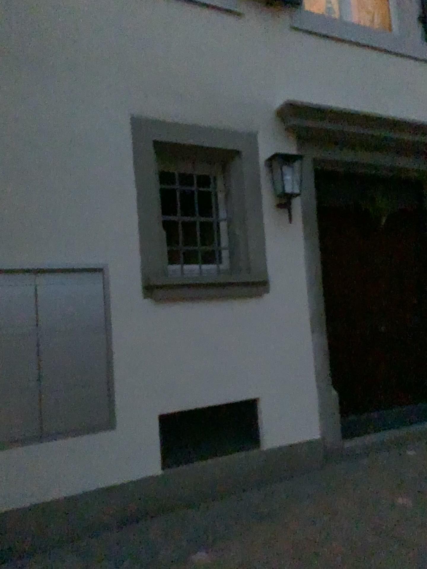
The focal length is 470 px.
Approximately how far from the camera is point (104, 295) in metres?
2.95

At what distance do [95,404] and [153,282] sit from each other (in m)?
0.84

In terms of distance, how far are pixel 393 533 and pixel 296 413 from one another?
1101mm

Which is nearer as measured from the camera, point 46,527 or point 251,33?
point 46,527

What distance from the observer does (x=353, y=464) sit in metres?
3.52

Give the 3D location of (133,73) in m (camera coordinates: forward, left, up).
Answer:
(3.21, 0.54, 1.40)

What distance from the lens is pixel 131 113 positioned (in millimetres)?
3180

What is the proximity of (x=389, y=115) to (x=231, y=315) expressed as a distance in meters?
2.39

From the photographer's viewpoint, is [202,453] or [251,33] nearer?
[202,453]

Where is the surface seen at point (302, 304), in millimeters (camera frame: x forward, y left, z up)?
(3672, -701, -204)

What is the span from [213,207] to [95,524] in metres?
2.32

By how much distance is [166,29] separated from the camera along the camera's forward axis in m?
3.35

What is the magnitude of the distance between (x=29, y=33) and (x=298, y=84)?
205cm

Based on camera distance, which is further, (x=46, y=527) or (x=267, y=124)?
(x=267, y=124)

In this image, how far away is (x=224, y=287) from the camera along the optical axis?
333 centimetres

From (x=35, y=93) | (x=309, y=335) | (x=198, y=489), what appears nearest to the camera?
(x=35, y=93)

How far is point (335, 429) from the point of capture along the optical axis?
372 centimetres

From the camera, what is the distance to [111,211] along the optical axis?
3.04 meters

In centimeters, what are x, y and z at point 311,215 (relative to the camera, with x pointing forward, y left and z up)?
(375, -79, 50)

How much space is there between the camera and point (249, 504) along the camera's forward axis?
300 cm

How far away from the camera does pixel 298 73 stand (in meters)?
3.84

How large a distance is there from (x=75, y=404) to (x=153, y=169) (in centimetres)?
163

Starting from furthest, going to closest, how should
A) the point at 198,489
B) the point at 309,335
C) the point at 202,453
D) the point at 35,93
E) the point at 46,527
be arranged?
the point at 309,335, the point at 202,453, the point at 198,489, the point at 35,93, the point at 46,527
